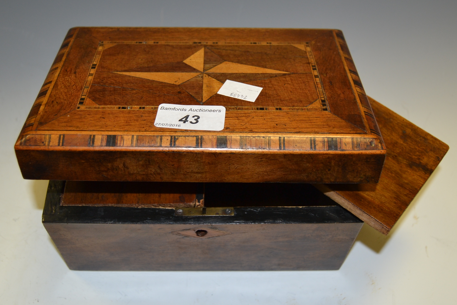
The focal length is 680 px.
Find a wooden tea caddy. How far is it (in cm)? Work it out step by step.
Position in the image: (223, 168)
Endpoints: (18, 142), (440, 158)
Apparent span = √((440 - 18)² + (158 - 142)²) = 422 px
Actual span ≈ 23.8 cm
Depth = focal length · actual span / apparent span = 680 · 23.8 / 422 = 38.4 cm
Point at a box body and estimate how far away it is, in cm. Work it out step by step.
Position in the image: (191, 249)
Endpoints: (50, 235), (353, 240)
Apparent span = √((353 - 50)² + (240 - 235)²) = 303 px
Actual span ≈ 17.3 cm
Depth = focal length · actual span / apparent span = 680 · 17.3 / 303 = 38.8 cm
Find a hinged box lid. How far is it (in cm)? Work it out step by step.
Position in the image: (191, 74)
Endpoints: (32, 109), (372, 112)
Apparent span = √((372 - 32)² + (112 - 109)²) = 340 px
Actual span ≈ 18.5 cm
Depth = focal length · actual span / apparent span = 680 · 18.5 / 340 = 37.0 cm
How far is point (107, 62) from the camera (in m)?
0.405
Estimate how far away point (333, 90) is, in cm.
38.5
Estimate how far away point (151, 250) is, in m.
0.396
